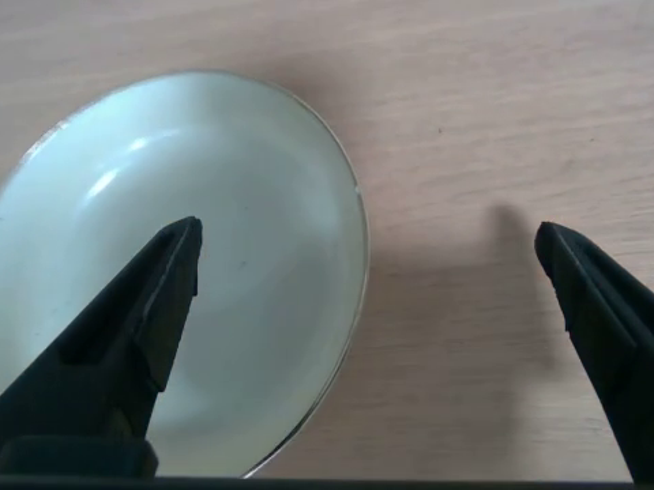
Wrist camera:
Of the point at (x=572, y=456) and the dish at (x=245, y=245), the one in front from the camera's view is the point at (x=572, y=456).
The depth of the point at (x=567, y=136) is 16 centimetres.
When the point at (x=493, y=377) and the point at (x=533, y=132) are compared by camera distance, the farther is the point at (x=533, y=132).
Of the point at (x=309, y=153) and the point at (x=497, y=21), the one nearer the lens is the point at (x=309, y=153).
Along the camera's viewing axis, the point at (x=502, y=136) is 17 centimetres out.
